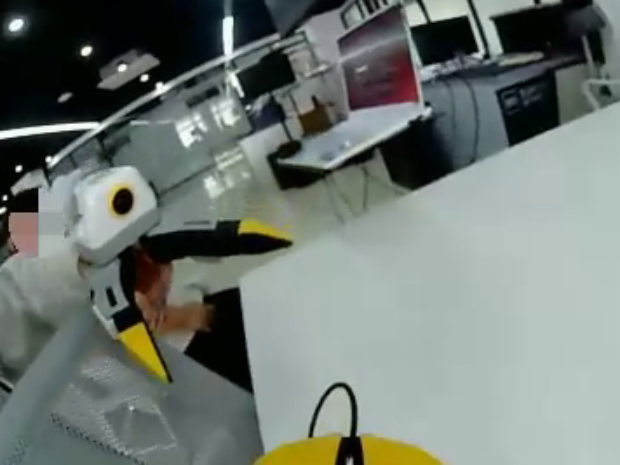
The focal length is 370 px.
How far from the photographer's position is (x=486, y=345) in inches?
11.06

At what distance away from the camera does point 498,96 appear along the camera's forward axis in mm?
1795

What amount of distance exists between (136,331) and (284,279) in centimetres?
33.4

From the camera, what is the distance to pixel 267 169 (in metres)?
3.971

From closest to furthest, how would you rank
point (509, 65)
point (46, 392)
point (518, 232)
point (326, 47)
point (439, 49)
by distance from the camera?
point (46, 392)
point (518, 232)
point (509, 65)
point (439, 49)
point (326, 47)

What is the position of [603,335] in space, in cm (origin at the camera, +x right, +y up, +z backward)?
(23.9, -8.2, -22.3)

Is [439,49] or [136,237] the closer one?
[136,237]

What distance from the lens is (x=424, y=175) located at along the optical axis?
257.6 cm

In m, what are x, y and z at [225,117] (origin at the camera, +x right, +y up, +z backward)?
(-1.270, 1.702, -5.188)

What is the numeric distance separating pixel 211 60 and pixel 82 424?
568.4 cm

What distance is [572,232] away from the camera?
0.353 metres

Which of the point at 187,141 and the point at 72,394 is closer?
the point at 72,394

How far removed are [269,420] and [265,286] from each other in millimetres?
268

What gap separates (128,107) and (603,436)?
6.000 m

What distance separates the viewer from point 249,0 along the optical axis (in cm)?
391.4

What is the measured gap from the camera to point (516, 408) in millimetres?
214

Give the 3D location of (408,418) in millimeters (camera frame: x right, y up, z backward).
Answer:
(74, -144, -252)

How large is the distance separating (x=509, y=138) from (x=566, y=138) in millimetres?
1495

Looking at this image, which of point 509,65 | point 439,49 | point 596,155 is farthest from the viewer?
point 439,49

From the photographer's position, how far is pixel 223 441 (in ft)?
1.043

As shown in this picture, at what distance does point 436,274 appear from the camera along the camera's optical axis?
1.322 ft

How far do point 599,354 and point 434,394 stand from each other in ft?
0.466

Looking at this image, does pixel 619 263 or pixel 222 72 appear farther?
pixel 222 72
